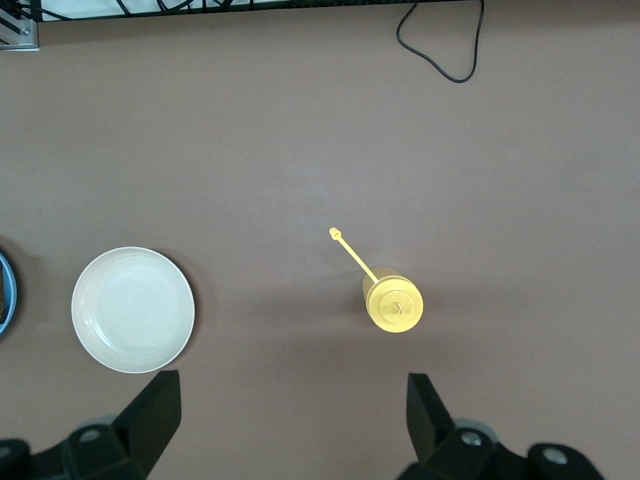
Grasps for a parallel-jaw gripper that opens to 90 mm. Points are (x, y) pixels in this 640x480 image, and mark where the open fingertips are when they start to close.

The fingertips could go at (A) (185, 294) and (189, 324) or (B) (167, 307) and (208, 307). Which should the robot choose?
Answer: B

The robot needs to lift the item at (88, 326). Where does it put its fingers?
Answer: [[173, 312], [201, 305]]

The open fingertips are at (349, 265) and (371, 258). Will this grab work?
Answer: Yes

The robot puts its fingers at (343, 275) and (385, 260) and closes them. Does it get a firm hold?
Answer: Yes

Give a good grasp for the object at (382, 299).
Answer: [[358, 313], [421, 279]]

